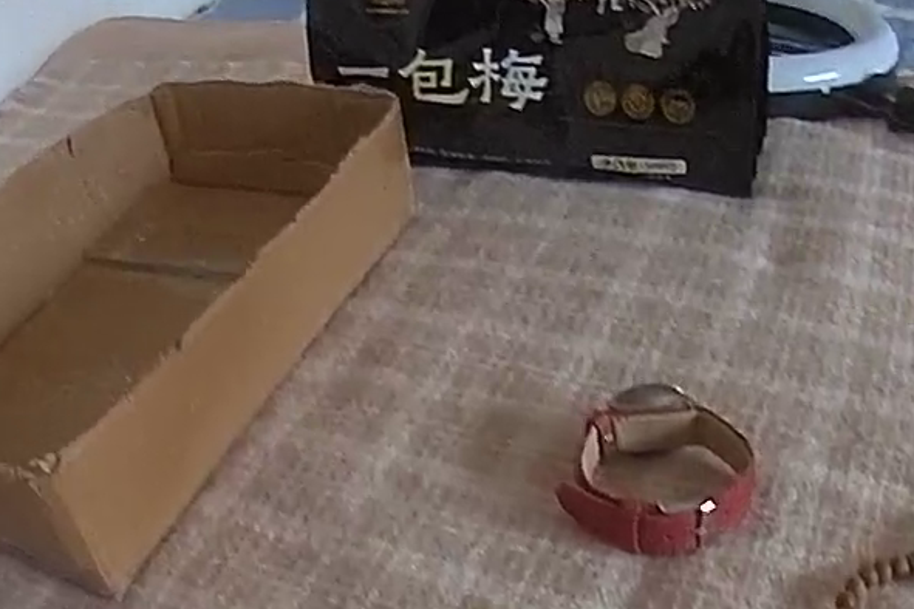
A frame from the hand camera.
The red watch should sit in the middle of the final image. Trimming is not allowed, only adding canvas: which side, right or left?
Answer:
right
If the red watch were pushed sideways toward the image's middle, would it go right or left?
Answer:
left
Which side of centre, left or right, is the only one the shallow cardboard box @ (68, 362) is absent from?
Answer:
right
